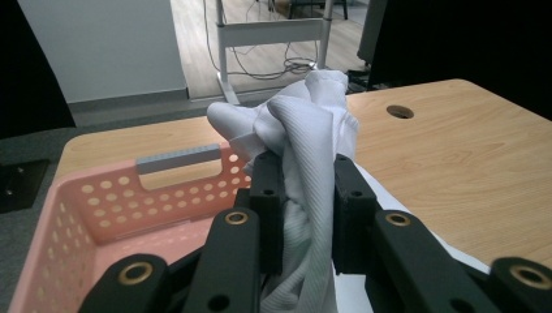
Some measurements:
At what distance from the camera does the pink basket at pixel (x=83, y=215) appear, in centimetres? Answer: 26.2
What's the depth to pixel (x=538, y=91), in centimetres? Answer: 88.9
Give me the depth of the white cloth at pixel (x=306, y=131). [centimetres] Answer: 8.7
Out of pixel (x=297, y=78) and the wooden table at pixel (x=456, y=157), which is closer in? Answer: wooden table at pixel (x=456, y=157)
